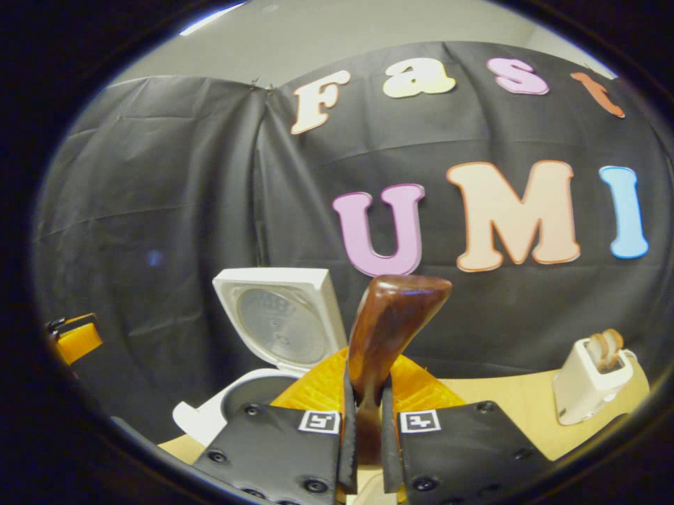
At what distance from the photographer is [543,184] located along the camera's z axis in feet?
1.257

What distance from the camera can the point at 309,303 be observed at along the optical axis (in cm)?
30.2

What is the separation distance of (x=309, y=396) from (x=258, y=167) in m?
0.928

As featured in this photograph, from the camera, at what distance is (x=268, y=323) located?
1.191 ft

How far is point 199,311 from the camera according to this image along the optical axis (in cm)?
76.3

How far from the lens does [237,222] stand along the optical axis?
82.8cm

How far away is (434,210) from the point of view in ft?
1.845

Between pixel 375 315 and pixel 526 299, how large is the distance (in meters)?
0.635

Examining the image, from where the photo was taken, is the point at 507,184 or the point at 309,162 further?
the point at 309,162

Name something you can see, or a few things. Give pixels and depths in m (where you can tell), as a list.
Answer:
- spoon handle (390, 315): 0.074 m
- holder (589, 383)
- cooker (249, 396)

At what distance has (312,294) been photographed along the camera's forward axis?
29.0cm

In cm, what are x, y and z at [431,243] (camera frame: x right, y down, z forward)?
(25.7, -2.8, 58.0)

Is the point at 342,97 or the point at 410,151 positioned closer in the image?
the point at 410,151

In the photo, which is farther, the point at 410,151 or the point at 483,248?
the point at 410,151

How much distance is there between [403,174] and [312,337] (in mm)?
525

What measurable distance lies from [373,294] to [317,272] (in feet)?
0.749

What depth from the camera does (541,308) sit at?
0.419m

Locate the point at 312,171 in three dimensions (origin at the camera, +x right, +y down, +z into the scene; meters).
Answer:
(-0.090, -0.314, 0.731)
